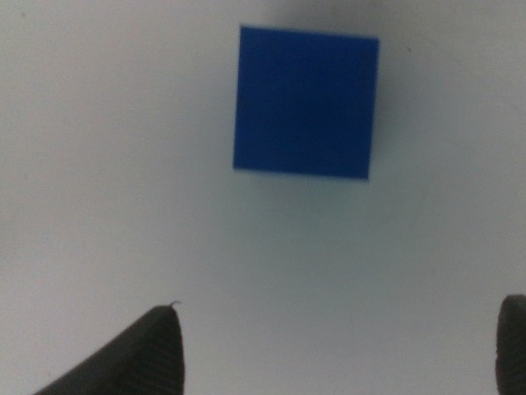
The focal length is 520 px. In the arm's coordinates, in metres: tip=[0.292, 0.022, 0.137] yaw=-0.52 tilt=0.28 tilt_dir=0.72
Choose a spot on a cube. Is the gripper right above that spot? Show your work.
Cube: pixel (308, 101)
Going straight down, the gripper lands at: (308, 247)
Error right in the picture ≈ -0.002 m
Error up in the picture ≈ 0.061 m
Picture right, in the arm's axes = (cos(yaw), sin(yaw)) = (cos(-0.52), sin(-0.52)) = (0.868, -0.497)
Picture up, in the arm's axes = (-sin(yaw), cos(yaw)) = (0.497, 0.868)
Move = error right × picture right + error up × picture up = -0.002 × (0.868, -0.497) + 0.061 × (0.497, 0.868) = (0.029, 0.054) m
New position = tip + move = (0.292, 0.022) + (0.029, 0.054) = (0.321, 0.076) m
Length of the move = √(0.029² + 0.054²) = 0.061 m
Lined up (within 0.02 m)? 0.061 ≥ 0.02, so no
